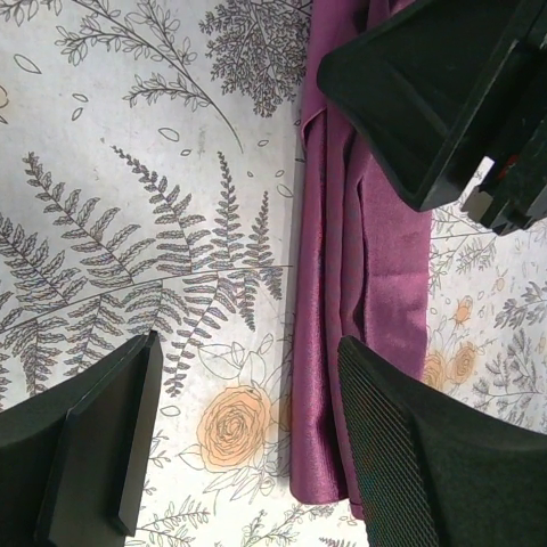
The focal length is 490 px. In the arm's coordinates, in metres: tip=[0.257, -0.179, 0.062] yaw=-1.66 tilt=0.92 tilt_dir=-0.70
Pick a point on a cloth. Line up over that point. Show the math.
Cloth: pixel (362, 255)
Spot straight below the gripper: (164, 309)
Offset right in the picture ≈ 0.089 m
Offset up in the picture ≈ 0.017 m
Picture right, in the arm's axes = (cos(yaw), sin(yaw)) = (cos(-1.66), sin(-1.66)) = (-0.089, -0.996)
Picture up, in the arm's axes = (-sin(yaw), cos(yaw)) = (0.996, -0.089)
Move = offset right × picture right + offset up × picture up = 0.089 × (-0.089, -0.996) + 0.017 × (0.996, -0.089) = (0.009, -0.090) m
Goal = tip + move = (0.257, -0.179) + (0.009, -0.090) = (0.266, -0.269) m
Length of the move = √(0.009² + (-0.090)²) = 0.090 m
Lined up to begin with (within 0.02 m)? 0.090 ≥ 0.02, so no
